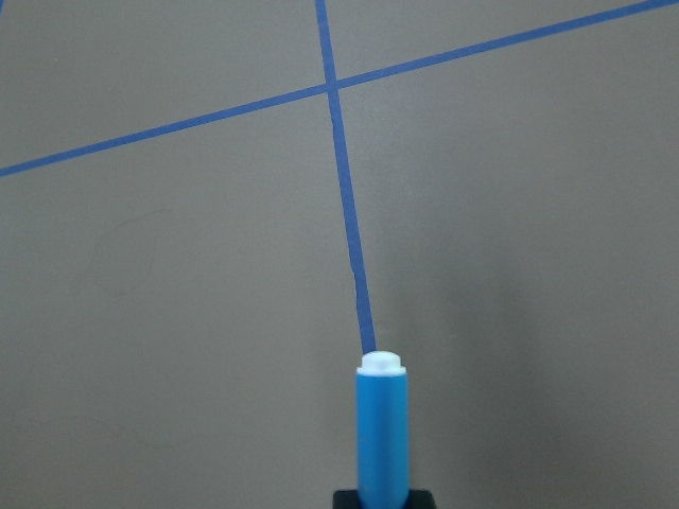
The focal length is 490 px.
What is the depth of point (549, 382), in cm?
31.3
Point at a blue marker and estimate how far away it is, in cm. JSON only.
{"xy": [380, 375], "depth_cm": 16.2}
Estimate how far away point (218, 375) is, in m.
0.36
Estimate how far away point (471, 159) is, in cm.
38.6
